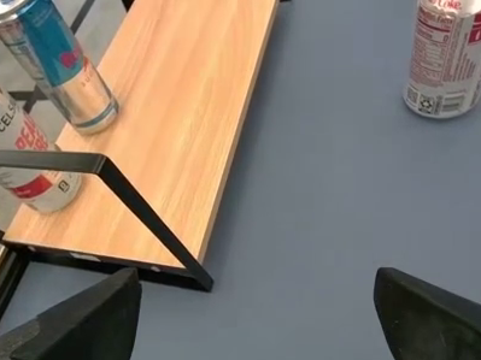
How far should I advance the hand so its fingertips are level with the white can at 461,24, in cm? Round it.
About 21cm along the axis.

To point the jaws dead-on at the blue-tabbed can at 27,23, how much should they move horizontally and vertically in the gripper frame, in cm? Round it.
It's 16cm left and 10cm up in the gripper's frame.

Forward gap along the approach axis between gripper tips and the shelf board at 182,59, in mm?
About 374mm along the axis.

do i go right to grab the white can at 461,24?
Yes

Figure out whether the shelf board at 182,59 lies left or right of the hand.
Going by the photo, left.

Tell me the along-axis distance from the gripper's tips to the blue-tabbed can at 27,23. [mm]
235mm from the fingertips.

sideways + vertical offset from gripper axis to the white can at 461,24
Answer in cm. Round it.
The sideways and vertical offset from the gripper's axis to the white can at 461,24 is 16cm right and 9cm up.

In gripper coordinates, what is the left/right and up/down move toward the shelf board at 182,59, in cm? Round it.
The sideways and vertical offset from the gripper's axis to the shelf board at 182,59 is 6cm left and 8cm up.

